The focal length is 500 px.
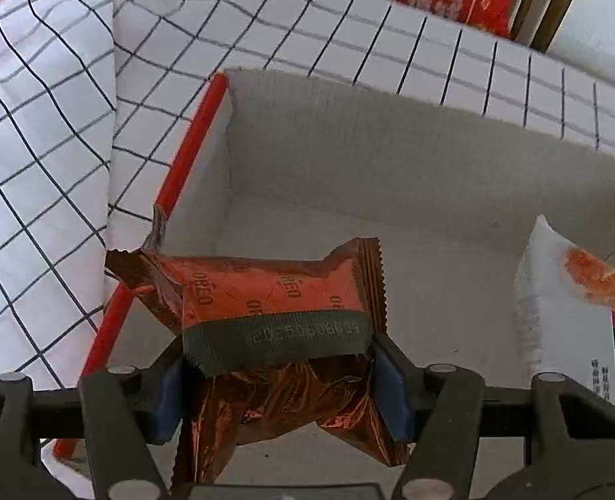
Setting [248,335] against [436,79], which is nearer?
[248,335]

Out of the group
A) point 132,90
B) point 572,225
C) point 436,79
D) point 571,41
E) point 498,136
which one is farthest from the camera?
point 571,41

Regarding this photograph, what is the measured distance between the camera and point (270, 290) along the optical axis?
0.13 m

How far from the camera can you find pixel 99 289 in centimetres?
29.1

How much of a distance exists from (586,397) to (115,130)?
0.36 meters

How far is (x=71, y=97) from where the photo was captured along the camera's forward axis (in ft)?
1.16

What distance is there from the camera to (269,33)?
1.399 feet

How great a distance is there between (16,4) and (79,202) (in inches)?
9.30

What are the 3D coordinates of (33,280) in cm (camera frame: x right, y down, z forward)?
(-17.7, 2.1, 28.9)

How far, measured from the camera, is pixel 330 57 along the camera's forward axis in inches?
16.34

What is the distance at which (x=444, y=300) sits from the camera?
30.7 cm

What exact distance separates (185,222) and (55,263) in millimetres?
124

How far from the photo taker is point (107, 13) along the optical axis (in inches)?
14.70

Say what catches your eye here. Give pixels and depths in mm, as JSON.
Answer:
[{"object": "copper-red Oreo packet", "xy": [267, 291], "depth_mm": 127}, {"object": "white checked cloth", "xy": [33, 181], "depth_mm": 326}, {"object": "open cardboard box", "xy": [421, 141], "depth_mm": 266}, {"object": "white bag", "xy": [581, 301], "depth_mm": 175}]

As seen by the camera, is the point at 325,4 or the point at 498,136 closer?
the point at 498,136

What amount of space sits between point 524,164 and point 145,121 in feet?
0.90

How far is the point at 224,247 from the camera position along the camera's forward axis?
0.32 m

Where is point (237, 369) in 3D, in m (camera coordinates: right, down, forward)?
(-0.016, 0.028, 0.112)
